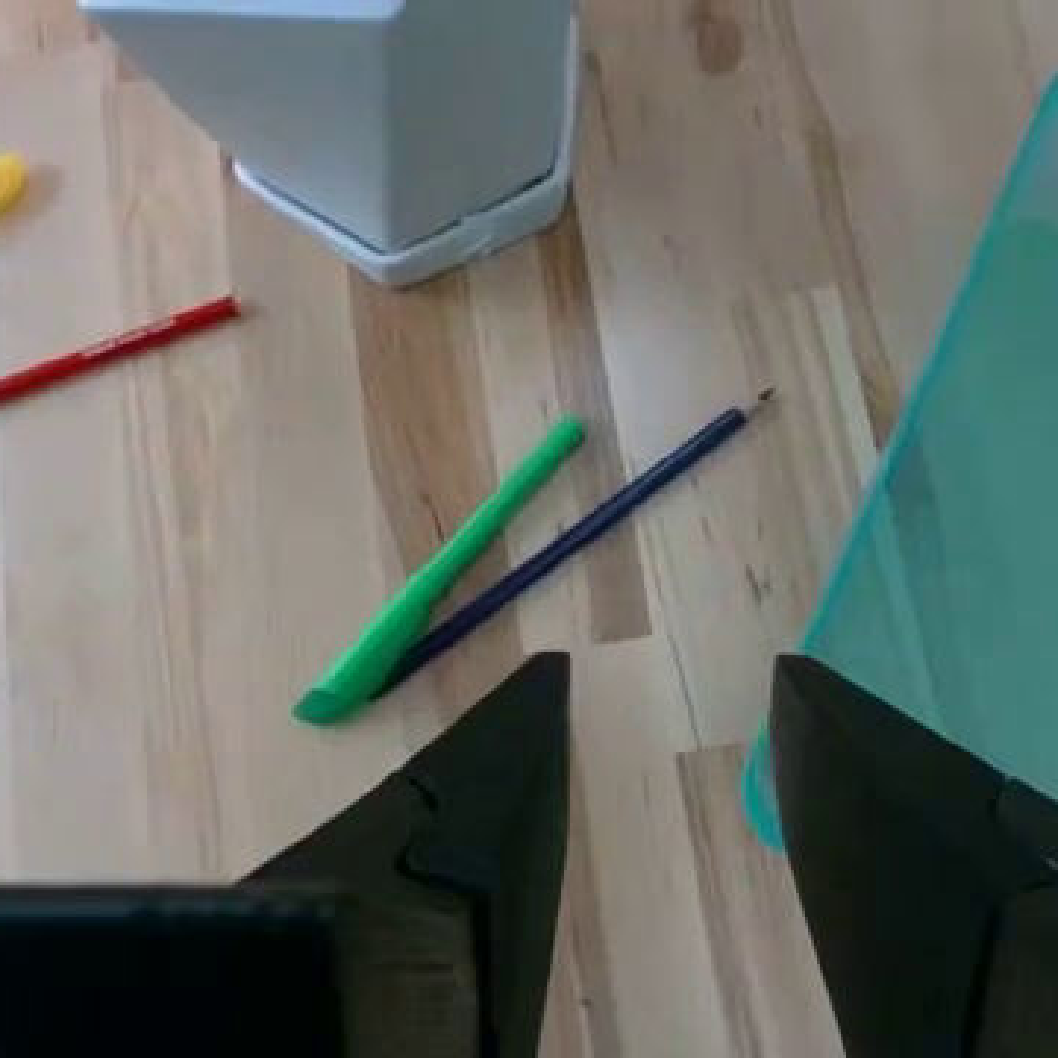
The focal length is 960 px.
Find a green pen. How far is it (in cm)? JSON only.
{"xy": [354, 677], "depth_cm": 31.4}
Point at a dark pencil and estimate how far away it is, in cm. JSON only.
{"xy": [727, 424], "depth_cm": 33.2}
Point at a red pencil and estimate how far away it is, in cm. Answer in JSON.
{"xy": [218, 310], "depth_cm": 34.8}
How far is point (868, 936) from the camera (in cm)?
7.9
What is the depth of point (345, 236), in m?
0.332
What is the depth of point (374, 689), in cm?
31.7
